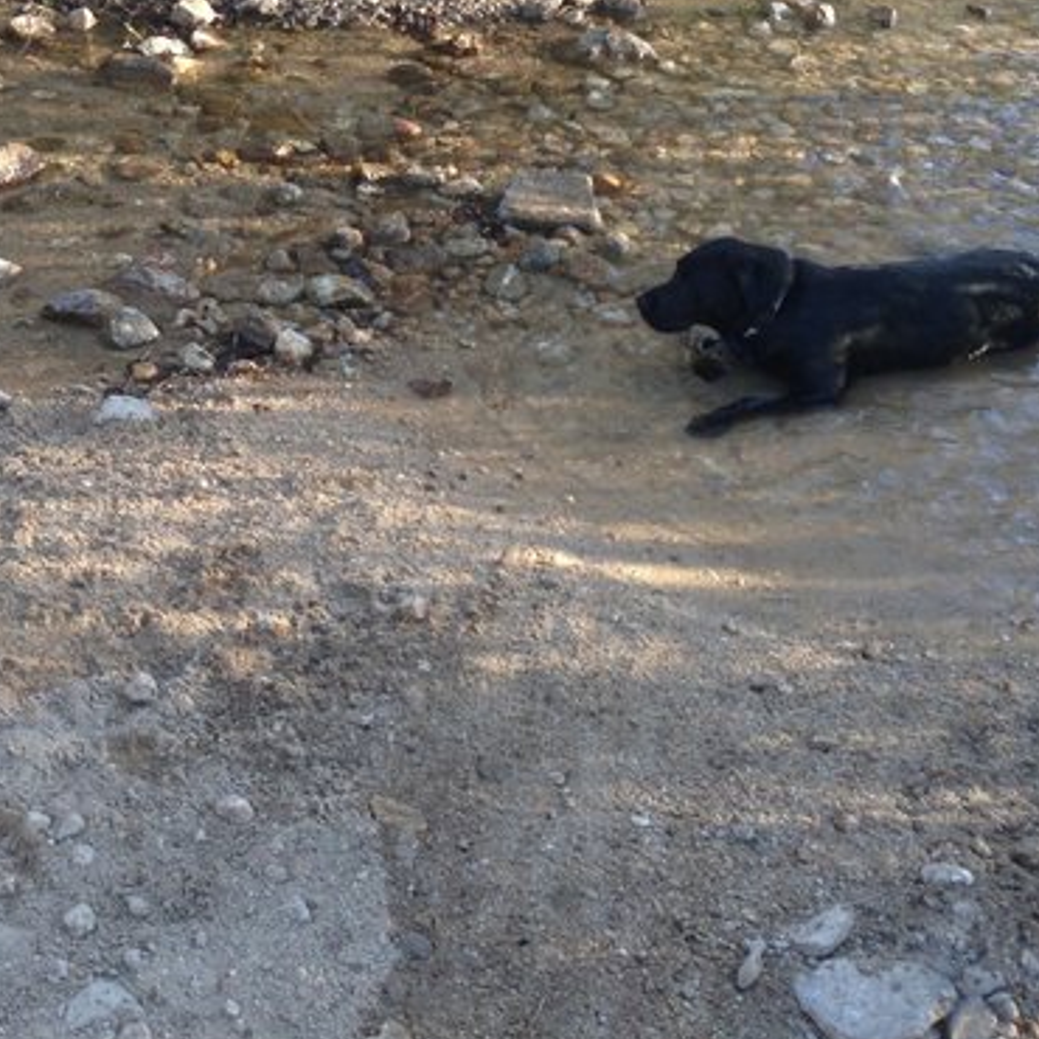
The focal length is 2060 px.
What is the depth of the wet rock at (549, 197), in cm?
678.9
